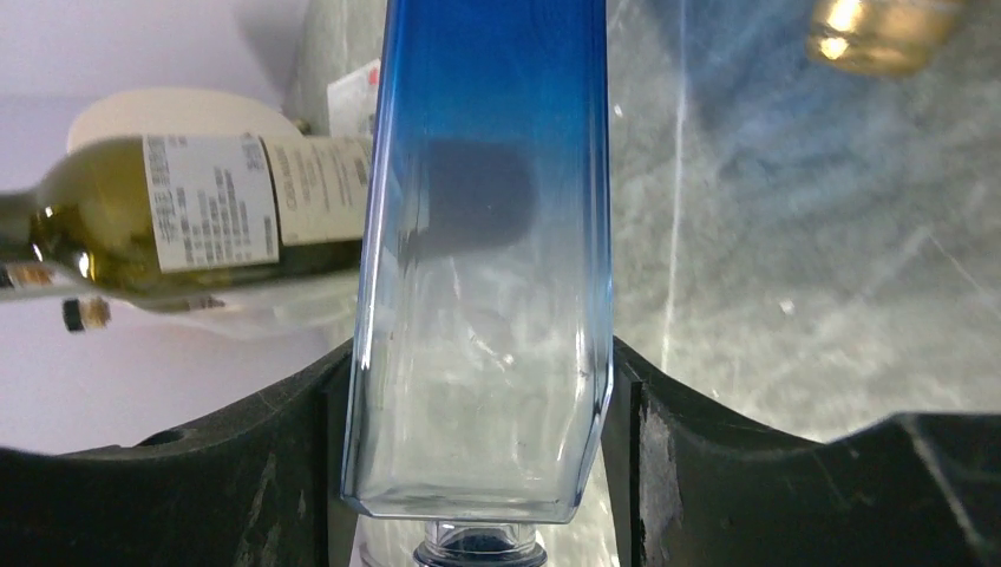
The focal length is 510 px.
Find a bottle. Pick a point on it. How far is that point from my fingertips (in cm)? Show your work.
Where the fingertips would meet: pixel (489, 345), depth ≈ 14.9 cm
Bottle: pixel (168, 219), depth ≈ 20.2 cm
Forward = object depth − fingertip depth = 20.2 − 14.9 = 5.3 cm
Right of the fingertips ≈ -13.0 cm
Down from the fingertips ≈ -4.3 cm
Distance = √(forward² + right² + down²) = √(5.3² + (-13.0)² + (-4.3)²) = 14.7 cm
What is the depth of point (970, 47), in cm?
12.4
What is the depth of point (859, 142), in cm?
14.7
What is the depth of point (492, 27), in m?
0.126
